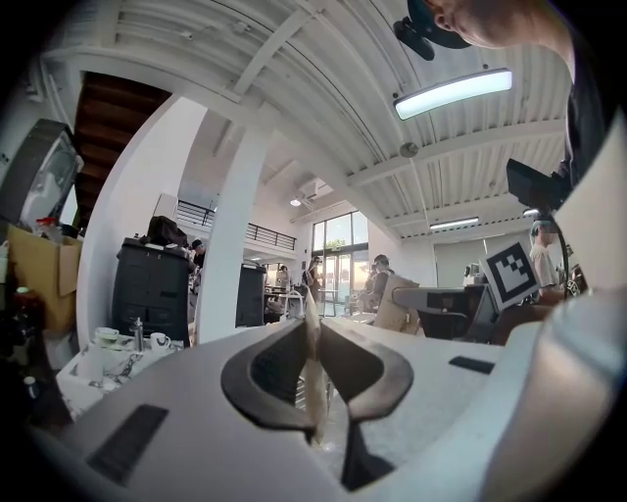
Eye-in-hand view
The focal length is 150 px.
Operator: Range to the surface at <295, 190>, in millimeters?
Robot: 6804 millimeters
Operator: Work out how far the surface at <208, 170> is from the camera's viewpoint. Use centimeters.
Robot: 480.3 centimeters
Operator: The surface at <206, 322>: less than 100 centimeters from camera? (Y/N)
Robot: Y
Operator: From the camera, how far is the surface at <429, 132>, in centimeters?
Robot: 120.9 centimeters
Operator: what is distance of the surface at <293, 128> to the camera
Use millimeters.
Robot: 1367 millimeters
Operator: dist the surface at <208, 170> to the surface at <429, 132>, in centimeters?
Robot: 690.3 centimeters
